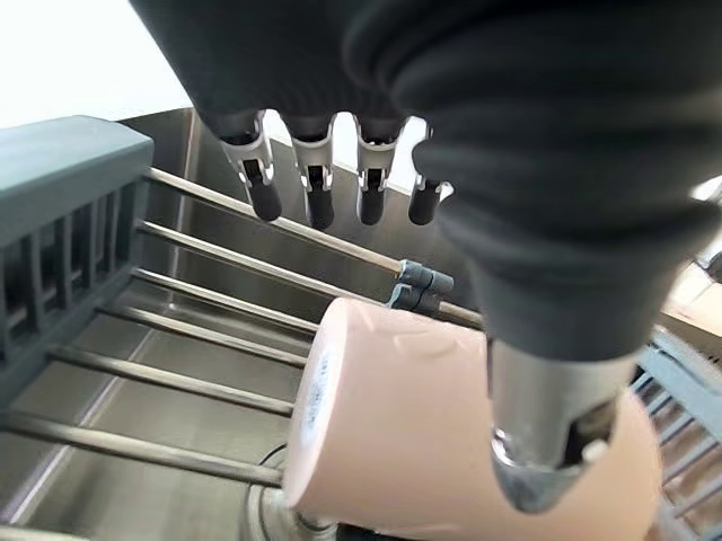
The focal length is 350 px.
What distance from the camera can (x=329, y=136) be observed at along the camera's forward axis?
15.2 cm

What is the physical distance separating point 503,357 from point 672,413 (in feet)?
0.692

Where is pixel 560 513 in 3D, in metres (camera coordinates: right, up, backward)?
(0.049, -0.057, -0.087)

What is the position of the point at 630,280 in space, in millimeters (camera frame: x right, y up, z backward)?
(38, 2, -50)

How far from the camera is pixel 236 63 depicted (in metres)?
0.072

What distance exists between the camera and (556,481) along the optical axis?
0.239 ft

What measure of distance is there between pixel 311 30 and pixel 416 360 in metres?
0.076

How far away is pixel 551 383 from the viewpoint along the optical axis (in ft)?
0.199

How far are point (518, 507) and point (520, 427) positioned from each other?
0.99 inches

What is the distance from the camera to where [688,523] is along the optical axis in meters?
0.164

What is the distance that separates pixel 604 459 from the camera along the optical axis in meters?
0.090

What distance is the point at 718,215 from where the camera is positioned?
49 millimetres

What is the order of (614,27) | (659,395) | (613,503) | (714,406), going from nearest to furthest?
(614,27) → (613,503) → (714,406) → (659,395)

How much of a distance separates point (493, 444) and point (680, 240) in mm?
54

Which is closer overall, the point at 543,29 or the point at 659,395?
the point at 543,29

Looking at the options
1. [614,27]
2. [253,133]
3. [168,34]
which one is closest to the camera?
[614,27]

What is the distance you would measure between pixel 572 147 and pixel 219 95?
7.8 centimetres

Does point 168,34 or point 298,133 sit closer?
point 168,34

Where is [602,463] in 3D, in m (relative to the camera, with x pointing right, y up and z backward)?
(0.062, -0.045, -0.090)

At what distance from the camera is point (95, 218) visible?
15.9 cm

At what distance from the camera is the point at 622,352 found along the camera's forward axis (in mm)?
57

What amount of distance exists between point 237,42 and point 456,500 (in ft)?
0.358

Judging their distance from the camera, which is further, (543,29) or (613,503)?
(613,503)
